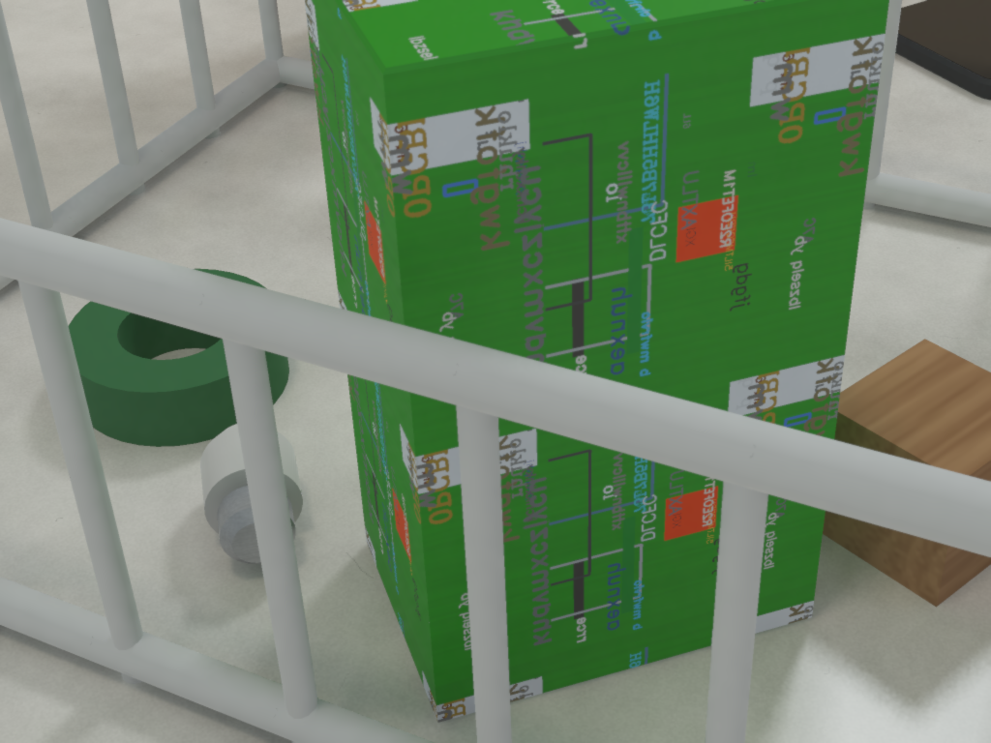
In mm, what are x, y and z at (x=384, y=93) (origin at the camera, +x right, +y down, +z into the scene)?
(-18, -45, 249)

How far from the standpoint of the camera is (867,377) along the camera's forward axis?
37.4 centimetres

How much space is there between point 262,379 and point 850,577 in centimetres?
16.9

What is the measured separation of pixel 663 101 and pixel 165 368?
0.20 metres

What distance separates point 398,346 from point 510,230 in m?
0.03

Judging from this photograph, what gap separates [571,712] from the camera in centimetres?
34.3

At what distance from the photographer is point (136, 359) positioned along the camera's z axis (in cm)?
42.6

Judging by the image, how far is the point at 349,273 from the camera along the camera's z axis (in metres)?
0.32

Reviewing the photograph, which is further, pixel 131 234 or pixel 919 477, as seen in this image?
pixel 131 234

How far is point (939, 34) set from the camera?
1.981 ft

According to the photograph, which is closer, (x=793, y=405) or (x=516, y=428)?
(x=516, y=428)

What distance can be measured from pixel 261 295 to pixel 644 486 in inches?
3.83

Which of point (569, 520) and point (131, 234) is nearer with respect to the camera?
point (569, 520)

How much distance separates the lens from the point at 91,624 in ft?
1.16

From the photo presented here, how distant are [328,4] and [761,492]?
0.12 m

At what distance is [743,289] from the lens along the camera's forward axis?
0.978ft

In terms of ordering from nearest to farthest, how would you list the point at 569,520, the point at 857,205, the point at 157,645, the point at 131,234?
1. the point at 857,205
2. the point at 569,520
3. the point at 157,645
4. the point at 131,234

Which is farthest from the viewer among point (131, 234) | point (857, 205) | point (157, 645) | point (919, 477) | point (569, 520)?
point (131, 234)

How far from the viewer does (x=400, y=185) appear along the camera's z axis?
26.0 centimetres

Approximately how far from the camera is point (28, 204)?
49.4 centimetres

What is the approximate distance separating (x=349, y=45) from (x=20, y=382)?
224 mm

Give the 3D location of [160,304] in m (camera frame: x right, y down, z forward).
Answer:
(-0.060, -0.012, 0.272)

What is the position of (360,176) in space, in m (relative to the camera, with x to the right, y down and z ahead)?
(-0.025, -0.037, 0.286)
